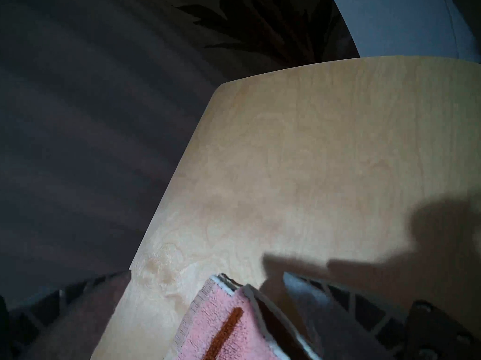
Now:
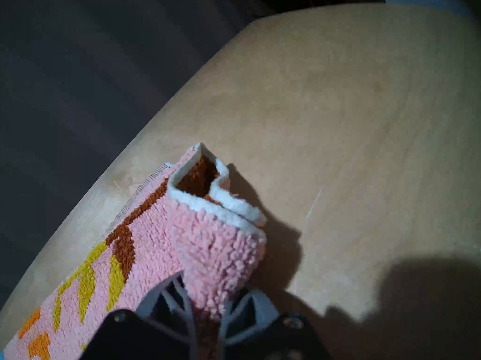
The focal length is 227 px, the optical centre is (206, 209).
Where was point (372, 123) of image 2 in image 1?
[362, 250]
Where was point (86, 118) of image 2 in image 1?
[81, 194]
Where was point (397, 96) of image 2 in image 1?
[381, 217]
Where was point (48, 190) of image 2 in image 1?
[65, 268]
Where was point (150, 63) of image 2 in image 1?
[124, 124]
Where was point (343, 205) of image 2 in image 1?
hidden
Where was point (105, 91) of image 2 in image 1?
[91, 164]
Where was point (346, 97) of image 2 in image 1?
[335, 216]
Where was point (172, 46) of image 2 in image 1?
[140, 102]
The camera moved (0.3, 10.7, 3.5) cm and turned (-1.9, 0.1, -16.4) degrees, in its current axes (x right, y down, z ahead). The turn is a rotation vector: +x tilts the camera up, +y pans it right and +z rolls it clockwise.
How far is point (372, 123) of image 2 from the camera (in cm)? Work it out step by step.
Same point in image 1: (362, 250)
Lens distortion: too large to triangulate
Estimated depth ~ 12.1 cm
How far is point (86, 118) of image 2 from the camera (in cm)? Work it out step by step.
Same point in image 1: (81, 194)
Lens distortion: too large to triangulate
Estimated depth ~ 72.5 cm
